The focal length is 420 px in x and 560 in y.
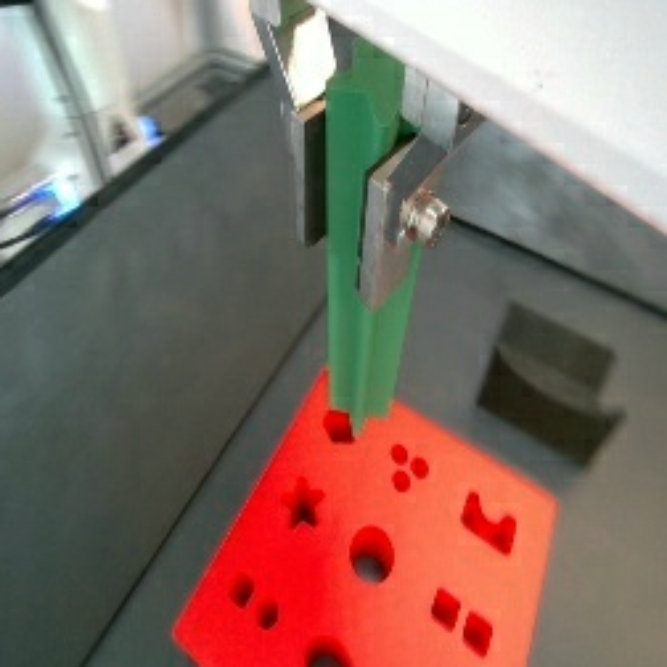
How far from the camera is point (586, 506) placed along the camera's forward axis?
0.408m

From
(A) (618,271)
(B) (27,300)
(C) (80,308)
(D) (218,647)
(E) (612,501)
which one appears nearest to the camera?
(D) (218,647)

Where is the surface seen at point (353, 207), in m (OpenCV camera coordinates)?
(0.006, -0.031, 0.136)

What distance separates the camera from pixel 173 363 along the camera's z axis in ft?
1.321

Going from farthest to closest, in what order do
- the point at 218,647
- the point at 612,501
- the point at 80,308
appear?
the point at 612,501 > the point at 80,308 > the point at 218,647

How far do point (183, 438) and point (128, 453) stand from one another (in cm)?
5.2

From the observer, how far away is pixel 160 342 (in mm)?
397

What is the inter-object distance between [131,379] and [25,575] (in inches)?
5.38

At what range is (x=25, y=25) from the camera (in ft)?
1.433

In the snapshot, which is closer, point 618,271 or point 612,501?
point 612,501

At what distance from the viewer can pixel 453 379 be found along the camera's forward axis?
484 millimetres

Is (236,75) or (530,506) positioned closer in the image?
(530,506)

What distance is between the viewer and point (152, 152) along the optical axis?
17.40 inches

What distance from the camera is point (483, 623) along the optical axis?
1.021 feet

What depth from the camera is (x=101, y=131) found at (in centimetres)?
51.2

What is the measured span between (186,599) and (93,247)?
250mm

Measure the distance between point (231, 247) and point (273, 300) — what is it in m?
0.067

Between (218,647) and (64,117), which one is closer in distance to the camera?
(218,647)

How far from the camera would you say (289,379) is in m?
0.480

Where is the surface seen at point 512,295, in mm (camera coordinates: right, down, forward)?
(237, -38, 555)

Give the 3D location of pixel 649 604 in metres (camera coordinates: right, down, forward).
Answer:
(0.275, 0.177, 0.365)

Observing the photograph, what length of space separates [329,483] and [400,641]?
108mm

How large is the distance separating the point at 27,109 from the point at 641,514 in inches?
39.70
